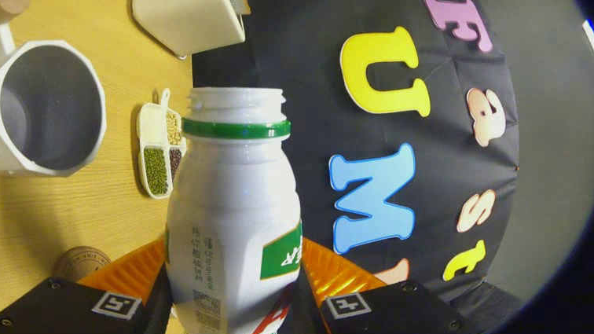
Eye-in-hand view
- d(the cream toaster at (190, 6), the coaster at (82, 260)): 419 mm
- the cream toaster at (190, 6) farther than the coaster at (82, 260) by: 125 mm
- sensor-to-bottle at (233, 221) distance: 79 mm
- farther of the surface at (60, 14) and the surface at (251, 97): the surface at (60, 14)
- the bottle at (233, 221)–the surface at (372, 111) distance: 757 mm
- the surface at (366, 26) distance from viewpoint: 751 mm
- farther from viewpoint the surface at (437, 83) vs the surface at (163, 25): the surface at (437, 83)
- the surface at (137, 37) camera depth: 330 mm
